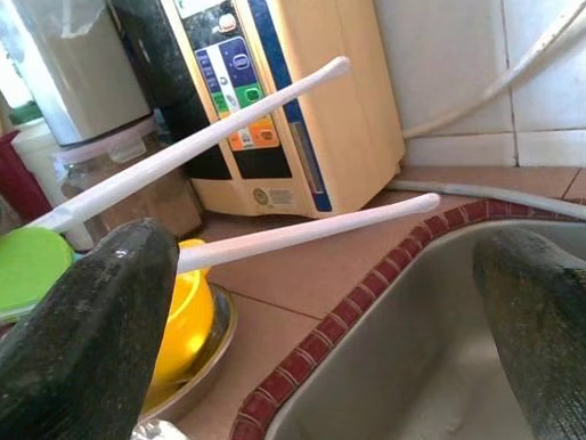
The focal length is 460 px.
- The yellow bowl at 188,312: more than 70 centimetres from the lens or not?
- No.
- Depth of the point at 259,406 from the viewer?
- 28.3 centimetres.
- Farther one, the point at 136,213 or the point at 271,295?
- The point at 136,213.
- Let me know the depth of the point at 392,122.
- 47.4 centimetres.
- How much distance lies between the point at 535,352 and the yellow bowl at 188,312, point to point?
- 25.1 centimetres.
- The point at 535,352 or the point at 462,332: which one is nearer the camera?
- The point at 535,352.
